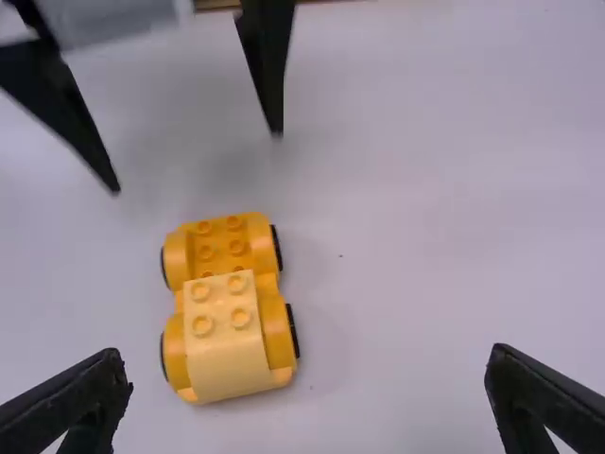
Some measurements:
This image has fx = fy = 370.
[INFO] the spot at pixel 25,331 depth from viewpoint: 198 mm.
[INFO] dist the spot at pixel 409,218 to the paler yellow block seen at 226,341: 137 mm.
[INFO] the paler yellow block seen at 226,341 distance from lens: 151 mm.
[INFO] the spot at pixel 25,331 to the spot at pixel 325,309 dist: 163 mm.
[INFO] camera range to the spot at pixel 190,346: 151 mm.
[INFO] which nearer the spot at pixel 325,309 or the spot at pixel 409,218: The spot at pixel 325,309.
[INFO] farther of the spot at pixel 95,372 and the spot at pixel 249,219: The spot at pixel 249,219.
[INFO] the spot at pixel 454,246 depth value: 219 mm.
